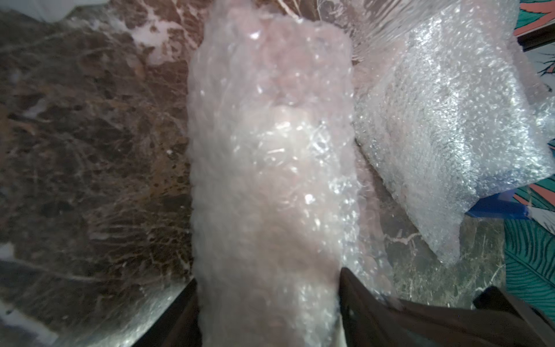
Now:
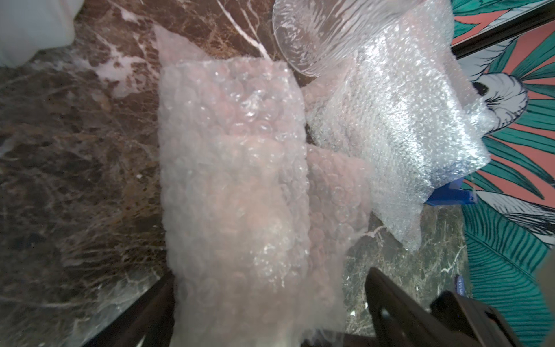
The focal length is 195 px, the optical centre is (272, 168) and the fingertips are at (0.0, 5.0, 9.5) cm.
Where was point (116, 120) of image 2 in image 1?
[149, 89]
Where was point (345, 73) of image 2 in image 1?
[393, 57]
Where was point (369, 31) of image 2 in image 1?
[434, 5]
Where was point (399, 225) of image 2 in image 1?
[435, 234]
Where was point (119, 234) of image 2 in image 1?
[146, 212]
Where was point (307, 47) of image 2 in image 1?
[353, 26]
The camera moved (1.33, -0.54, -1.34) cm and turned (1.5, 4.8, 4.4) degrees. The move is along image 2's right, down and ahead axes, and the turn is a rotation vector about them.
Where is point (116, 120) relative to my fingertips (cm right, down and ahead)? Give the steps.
Match in image 1: (149, 89)
Lens distortion: small, but non-square pixels can throw off triangulation
Estimated depth ≈ 11.3 cm
Right of the camera ≈ -9.1 cm
Down from the camera ≈ -2.6 cm
From the fingertips = (right, down, depth) - fingertips = (-9.1, -2.6, 11.3) - (0.0, 5.0, 9.5) = (-9.1, -7.6, 1.8) cm
Is that point where the fingertips would close? no
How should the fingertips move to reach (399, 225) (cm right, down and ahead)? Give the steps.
Match in image 1: (435, 234)
Lens distortion: small
Without the rotation = (435, 234) rotated by (-1.5, -4.8, -4.4) degrees = (415, 224)
Parallax in x = 415 - 399 = 16 px
Pixels from centre = 415 - 272 = 143 px
Depth = (focal length × move right - pixels from centre × move ahead) / parallax = (195 × 1.33 - 143 × (-1.34)) / 16 = (259.35 - (-191.62)) / 16 = 450.97 / 16 = 28.2 cm
Right of the camera ≈ 18.4 cm
Down from the camera ≈ 7.8 cm
From the fingertips = (right, down, depth) - fingertips = (18.4, 7.8, 28.2) - (0.0, 5.0, 9.5) = (18.4, 2.8, 18.7) cm
Is that point where the fingertips would close? no
